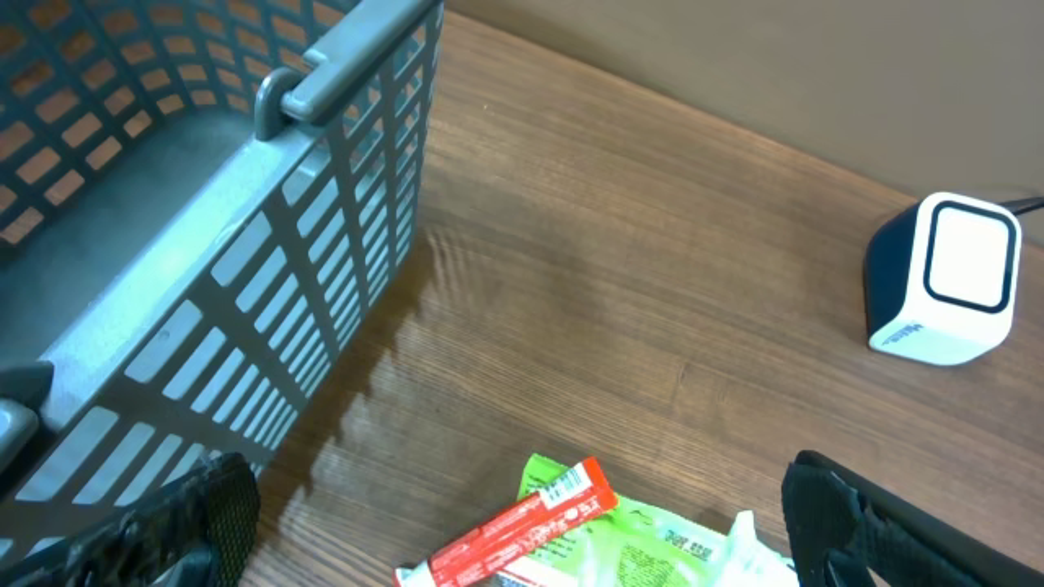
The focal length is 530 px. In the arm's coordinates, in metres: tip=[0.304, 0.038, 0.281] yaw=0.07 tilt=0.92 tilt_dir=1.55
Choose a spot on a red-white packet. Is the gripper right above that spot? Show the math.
Red-white packet: pixel (575, 499)
Where the gripper would land: (466, 535)
Offset right in the picture ≈ 0.068 m
Offset up in the picture ≈ 0.021 m
Picture right, in the arm's axes = (cos(yaw), sin(yaw)) = (cos(0.07), sin(0.07)) = (0.998, 0.070)
Picture up, in the arm's axes = (-sin(yaw), cos(yaw)) = (-0.070, 0.998)
Move = offset right × picture right + offset up × picture up = 0.068 × (0.998, 0.070) + 0.021 × (-0.070, 0.998) = (0.066, 0.026) m
Goal = tip + move = (0.304, 0.038) + (0.066, 0.026) = (0.370, 0.064) m
Length of the move = √(0.066² + 0.026²) = 0.071 m
Lined up (within 0.02 m)? 0.071 ≥ 0.02, so no
